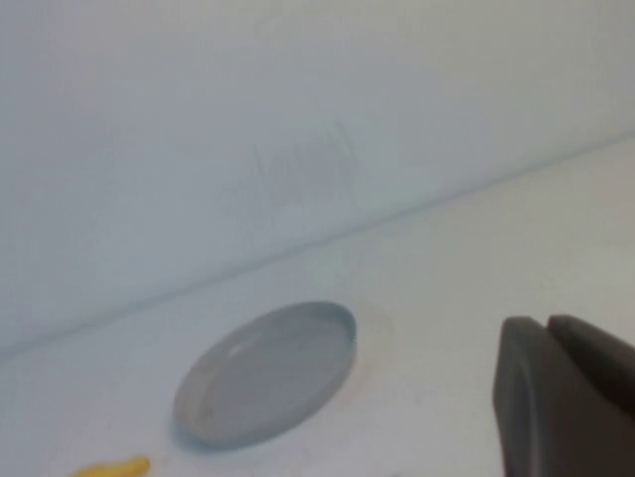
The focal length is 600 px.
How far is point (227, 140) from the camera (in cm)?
65.7
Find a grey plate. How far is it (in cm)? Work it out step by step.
Location: (266, 373)
Opposite edges: (176, 427), (355, 327)
Apparent span = √((355 − 176)² + (427 − 327)²) = 205 px
Real span ≈ 16.1 cm
Depth = focal length × real span ÷ apparent span = 600 × 16.1 ÷ 205 = 47.1 cm
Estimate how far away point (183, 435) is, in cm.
45.8
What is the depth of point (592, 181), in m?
0.579
